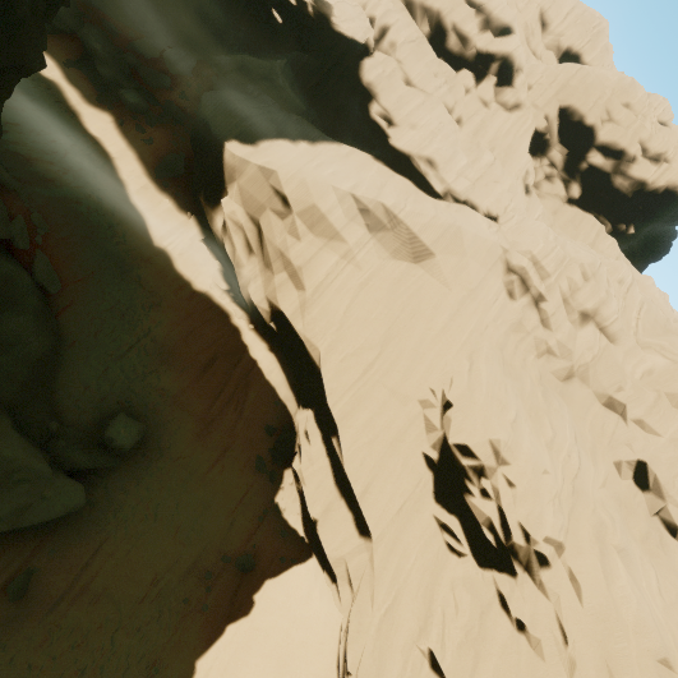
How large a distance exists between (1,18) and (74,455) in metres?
11.8

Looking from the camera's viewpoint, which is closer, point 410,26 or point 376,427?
point 376,427

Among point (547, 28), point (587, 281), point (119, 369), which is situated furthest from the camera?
point (547, 28)

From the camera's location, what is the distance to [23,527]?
11335mm

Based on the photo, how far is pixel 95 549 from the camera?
45.5ft

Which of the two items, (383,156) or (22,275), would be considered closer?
(22,275)

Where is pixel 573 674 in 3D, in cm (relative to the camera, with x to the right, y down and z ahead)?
(774, 1105, 1287)

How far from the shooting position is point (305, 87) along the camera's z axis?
88.8ft

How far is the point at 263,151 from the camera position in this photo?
21862mm

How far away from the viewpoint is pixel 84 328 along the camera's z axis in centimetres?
1659

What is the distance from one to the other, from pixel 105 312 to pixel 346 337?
10342 millimetres

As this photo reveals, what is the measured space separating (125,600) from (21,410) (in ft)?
23.9

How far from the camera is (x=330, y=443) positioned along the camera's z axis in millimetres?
19013

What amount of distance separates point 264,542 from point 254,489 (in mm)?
2217

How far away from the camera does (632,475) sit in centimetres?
1831

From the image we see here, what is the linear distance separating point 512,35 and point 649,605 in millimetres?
31977

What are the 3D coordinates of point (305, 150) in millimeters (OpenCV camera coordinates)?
(-1786, -10445, 22970)

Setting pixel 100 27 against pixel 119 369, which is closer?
pixel 119 369

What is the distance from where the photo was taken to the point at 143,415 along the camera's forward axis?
16.8 meters

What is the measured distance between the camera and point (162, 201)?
22987mm

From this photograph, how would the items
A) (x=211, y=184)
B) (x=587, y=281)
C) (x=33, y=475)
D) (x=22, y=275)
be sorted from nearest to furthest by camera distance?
(x=33, y=475)
(x=22, y=275)
(x=587, y=281)
(x=211, y=184)

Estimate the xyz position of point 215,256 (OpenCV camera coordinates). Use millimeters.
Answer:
(-6929, -4653, 23481)

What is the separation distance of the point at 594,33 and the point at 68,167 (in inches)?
1727
